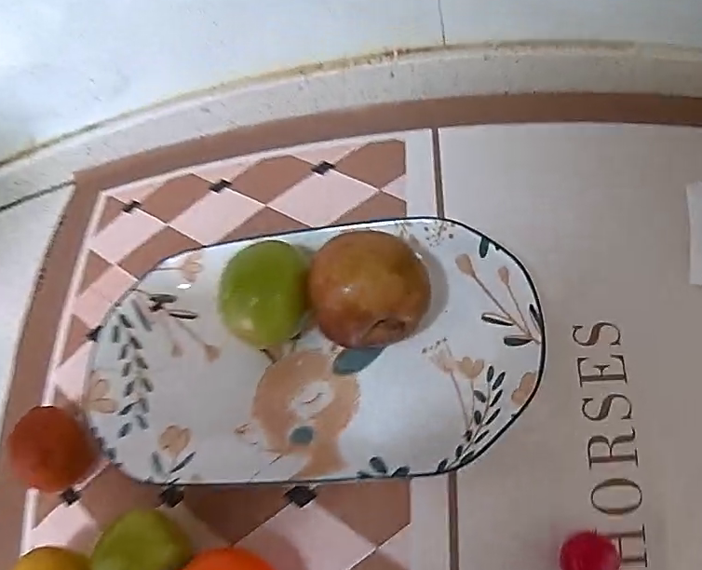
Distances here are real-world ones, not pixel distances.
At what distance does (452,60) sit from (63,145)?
34.3cm

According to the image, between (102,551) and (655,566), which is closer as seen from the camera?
(655,566)

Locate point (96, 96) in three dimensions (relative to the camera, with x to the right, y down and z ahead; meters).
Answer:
(-0.217, -0.173, 0.446)

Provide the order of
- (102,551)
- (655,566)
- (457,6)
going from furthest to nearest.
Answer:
1. (457,6)
2. (102,551)
3. (655,566)

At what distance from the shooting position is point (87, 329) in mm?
404

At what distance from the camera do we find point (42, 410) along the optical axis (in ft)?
1.060

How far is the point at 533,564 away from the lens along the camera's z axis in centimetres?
25.2

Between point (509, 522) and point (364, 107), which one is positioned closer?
point (509, 522)

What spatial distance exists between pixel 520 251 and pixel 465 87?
159 millimetres

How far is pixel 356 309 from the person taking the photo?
29.0 cm

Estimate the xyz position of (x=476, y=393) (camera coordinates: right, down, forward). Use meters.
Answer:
(0.067, 0.057, 0.299)

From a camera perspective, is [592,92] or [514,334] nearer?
[514,334]

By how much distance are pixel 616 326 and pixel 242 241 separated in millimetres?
236

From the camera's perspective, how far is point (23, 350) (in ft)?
1.352

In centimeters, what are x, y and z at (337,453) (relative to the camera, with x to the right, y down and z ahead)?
(-0.8, 8.8, 29.3)

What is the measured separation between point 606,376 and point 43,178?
51.6cm

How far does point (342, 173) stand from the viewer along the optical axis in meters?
0.422

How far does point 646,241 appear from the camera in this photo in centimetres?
33.9

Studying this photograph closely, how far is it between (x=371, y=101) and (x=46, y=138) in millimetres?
300

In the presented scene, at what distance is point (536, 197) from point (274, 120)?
0.223 m

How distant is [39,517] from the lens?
0.331 m

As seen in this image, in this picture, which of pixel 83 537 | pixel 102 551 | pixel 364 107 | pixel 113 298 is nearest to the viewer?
pixel 102 551

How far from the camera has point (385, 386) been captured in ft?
1.033
